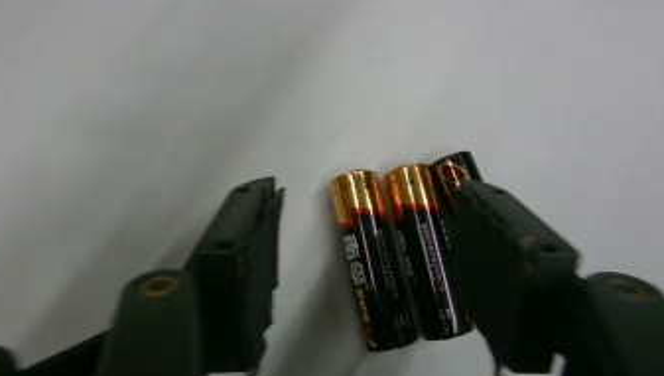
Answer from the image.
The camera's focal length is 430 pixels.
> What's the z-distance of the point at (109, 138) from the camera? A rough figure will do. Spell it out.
Thirteen centimetres.
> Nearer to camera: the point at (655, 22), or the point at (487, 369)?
The point at (487, 369).
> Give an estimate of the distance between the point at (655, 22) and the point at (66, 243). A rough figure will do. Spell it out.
Twenty-two centimetres.
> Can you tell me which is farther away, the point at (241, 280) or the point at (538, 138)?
The point at (538, 138).
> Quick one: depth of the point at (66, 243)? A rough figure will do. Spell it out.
Twelve centimetres.
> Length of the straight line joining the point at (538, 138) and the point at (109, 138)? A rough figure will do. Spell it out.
Fourteen centimetres.
